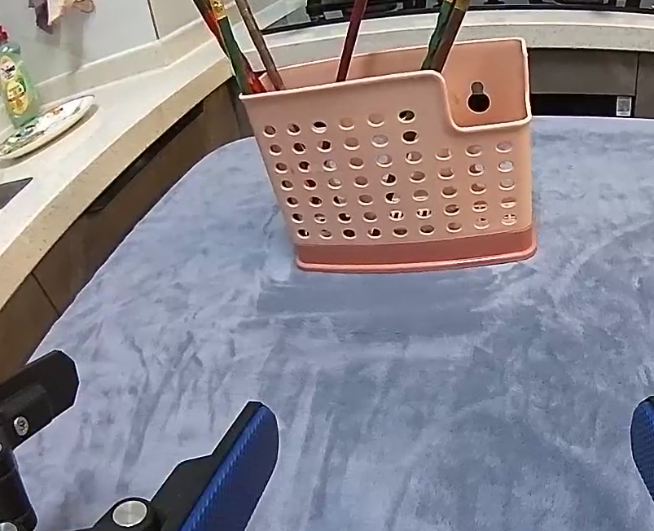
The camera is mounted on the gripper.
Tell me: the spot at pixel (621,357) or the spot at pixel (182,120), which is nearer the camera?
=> the spot at pixel (621,357)
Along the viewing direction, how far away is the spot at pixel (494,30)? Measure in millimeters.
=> 660 millimeters
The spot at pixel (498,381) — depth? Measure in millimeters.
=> 265 millimeters
